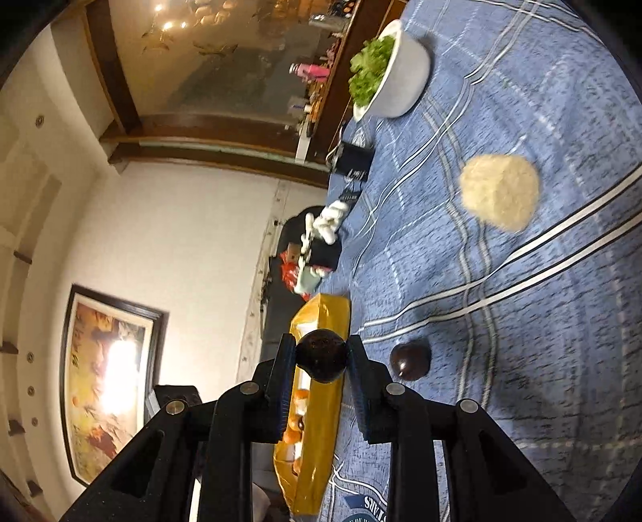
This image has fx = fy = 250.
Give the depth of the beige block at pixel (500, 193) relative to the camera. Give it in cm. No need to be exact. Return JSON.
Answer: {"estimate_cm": 8}
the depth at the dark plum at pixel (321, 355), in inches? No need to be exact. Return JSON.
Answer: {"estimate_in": 4}
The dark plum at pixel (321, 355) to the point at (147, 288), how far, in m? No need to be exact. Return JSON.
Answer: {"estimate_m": 1.75}
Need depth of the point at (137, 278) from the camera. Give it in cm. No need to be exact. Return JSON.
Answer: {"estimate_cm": 141}
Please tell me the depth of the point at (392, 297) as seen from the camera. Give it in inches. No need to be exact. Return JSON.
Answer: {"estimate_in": 8}
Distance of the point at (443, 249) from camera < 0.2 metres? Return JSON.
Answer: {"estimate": true}
